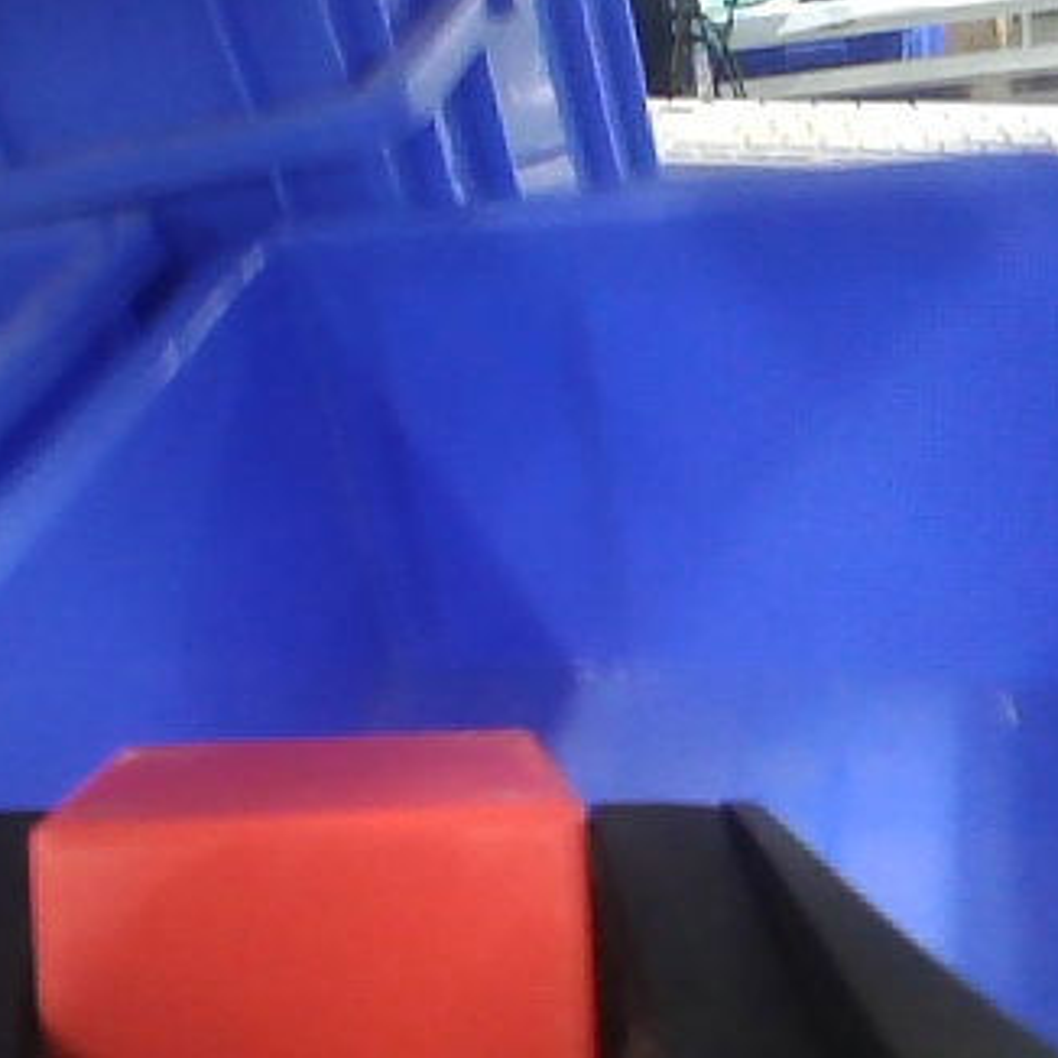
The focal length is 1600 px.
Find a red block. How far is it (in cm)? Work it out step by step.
Location: (316, 959)
Endpoints: (49, 1044), (591, 1023)
Apparent size = √((591 - 49)² + (1044 - 1023)²) = 542 px
Physical size ≈ 3.3 cm
Depth = focal length · physical size / apparent size = 1600 · 3.3 / 542 = 9.7 cm
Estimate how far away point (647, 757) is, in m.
0.493
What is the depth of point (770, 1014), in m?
0.089
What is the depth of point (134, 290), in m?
0.501
